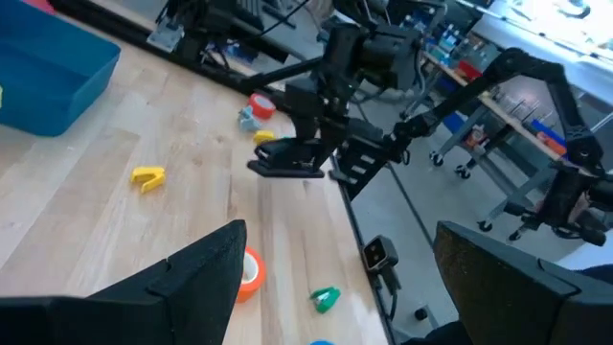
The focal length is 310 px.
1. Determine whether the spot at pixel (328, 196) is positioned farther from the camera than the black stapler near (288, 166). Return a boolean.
True
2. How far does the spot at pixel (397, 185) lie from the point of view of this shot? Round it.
115 in.
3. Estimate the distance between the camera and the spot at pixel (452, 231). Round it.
4 in.
